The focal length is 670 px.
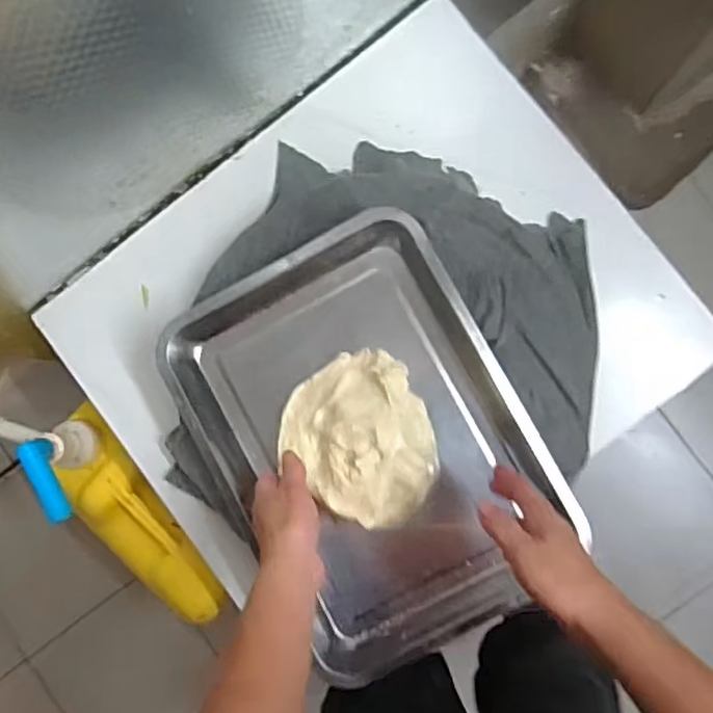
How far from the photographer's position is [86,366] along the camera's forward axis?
76.7 centimetres

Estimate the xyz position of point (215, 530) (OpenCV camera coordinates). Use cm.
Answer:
(-15.4, 19.0, 72.6)

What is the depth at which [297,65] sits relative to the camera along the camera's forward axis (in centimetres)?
70.3

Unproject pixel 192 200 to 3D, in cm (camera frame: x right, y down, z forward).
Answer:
(-18.6, -17.8, 75.6)

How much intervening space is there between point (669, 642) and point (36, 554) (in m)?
1.31

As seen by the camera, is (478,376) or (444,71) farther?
(444,71)

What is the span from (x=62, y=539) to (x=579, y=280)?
1.19 m

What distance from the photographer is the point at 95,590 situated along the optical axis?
4.645 ft

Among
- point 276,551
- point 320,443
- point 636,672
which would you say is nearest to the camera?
point 636,672

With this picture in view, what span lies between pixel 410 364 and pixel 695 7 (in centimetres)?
73.9

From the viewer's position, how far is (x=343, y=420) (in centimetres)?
63.2

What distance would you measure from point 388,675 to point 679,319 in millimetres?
473

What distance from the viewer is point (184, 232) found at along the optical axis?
0.76 meters

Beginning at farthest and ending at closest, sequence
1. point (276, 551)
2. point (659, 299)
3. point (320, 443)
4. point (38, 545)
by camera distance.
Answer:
point (38, 545) → point (659, 299) → point (320, 443) → point (276, 551)

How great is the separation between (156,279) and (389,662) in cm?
47.8

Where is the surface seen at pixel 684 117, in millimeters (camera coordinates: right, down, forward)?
(590, -430, 1198)

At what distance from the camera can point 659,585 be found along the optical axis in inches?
49.97

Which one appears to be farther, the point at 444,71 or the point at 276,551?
the point at 444,71

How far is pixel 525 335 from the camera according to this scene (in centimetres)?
66.5

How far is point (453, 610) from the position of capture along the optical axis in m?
0.65

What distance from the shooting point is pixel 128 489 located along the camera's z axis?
863mm

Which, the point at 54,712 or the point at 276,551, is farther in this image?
the point at 54,712

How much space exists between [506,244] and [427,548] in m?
0.32
